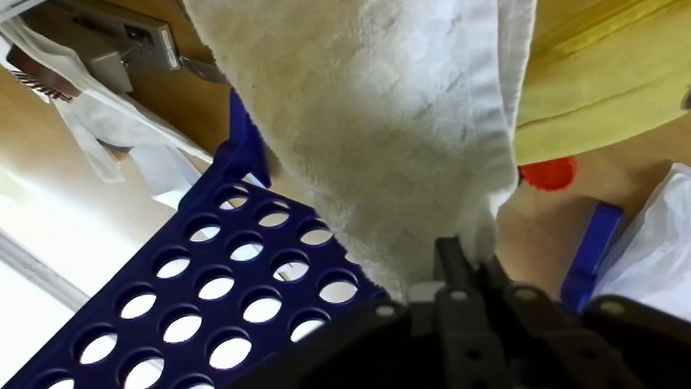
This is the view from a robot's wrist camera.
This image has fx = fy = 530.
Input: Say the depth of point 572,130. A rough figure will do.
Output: 0.25 m
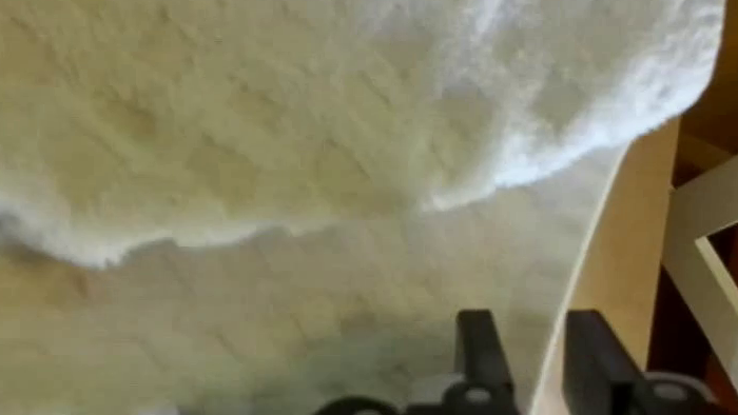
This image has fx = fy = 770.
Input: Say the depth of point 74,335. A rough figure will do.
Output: 0.15 m
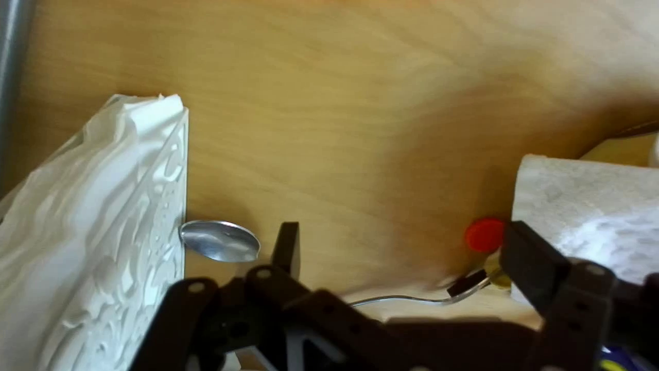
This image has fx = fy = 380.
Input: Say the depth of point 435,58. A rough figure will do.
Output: 0.21 m
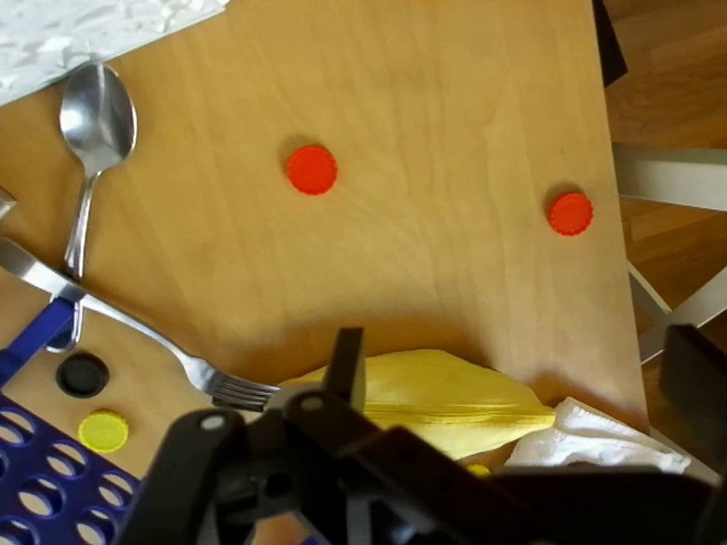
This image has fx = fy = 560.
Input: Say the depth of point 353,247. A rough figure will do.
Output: 0.39 m
